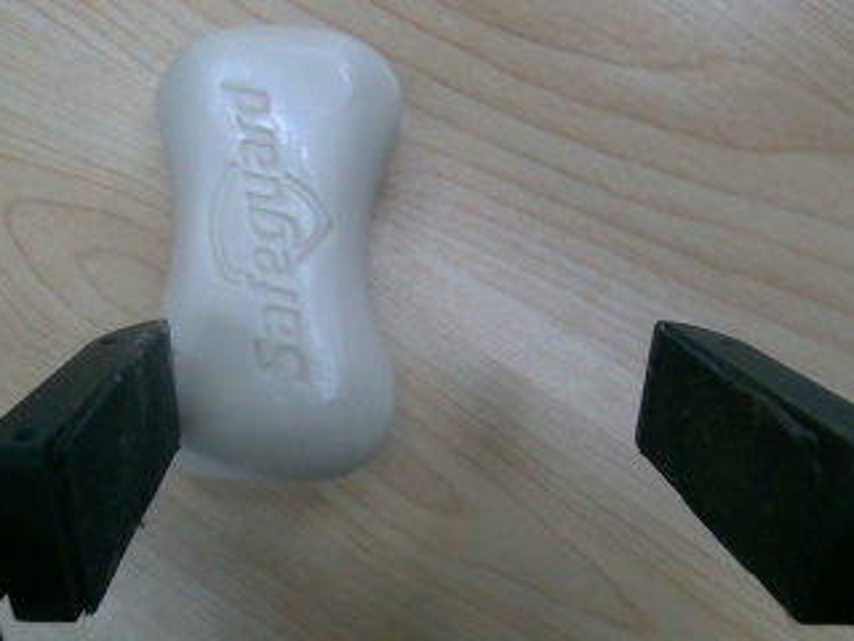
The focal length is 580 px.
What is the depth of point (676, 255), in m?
0.14
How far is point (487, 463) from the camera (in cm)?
13.1
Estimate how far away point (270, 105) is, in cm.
10.9
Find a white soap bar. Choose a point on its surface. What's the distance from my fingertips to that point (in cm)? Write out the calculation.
Where the fingertips would meet: at (407, 353), depth ≈ 11.2 cm
White soap bar: at (278, 94), depth ≈ 11.0 cm
Forward = object depth - fingertip depth = 11.0 - 11.2 = -0.2 cm
Right of the fingertips ≈ -2.5 cm
Down from the fingertips ≈ -4.9 cm
Straight-line distance = sqrt(forward^2 + right^2 + down^2) = sqrt((-0.2)^2 + (-2.5)^2 + (-4.9)^2) = 5.5 cm
